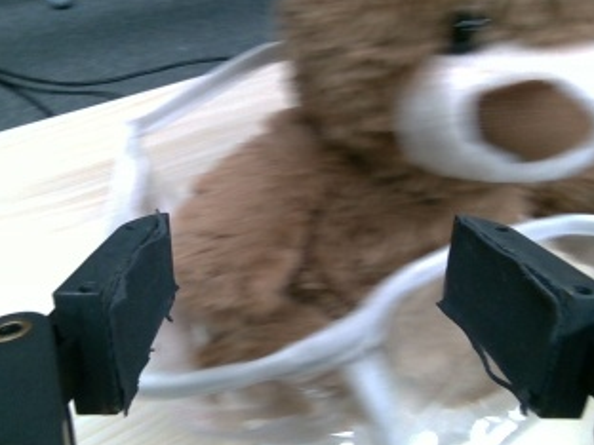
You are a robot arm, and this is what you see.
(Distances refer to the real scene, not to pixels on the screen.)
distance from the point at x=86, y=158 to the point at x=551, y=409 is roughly 36 cm
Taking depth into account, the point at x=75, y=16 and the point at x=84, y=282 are 170 cm apart.
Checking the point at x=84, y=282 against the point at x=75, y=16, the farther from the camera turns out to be the point at x=75, y=16.
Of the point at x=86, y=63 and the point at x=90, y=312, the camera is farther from the point at x=86, y=63.
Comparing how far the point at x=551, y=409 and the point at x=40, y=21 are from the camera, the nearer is the point at x=551, y=409.
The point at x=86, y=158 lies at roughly 35 cm from the camera.
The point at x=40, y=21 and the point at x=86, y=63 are 27 cm apart.
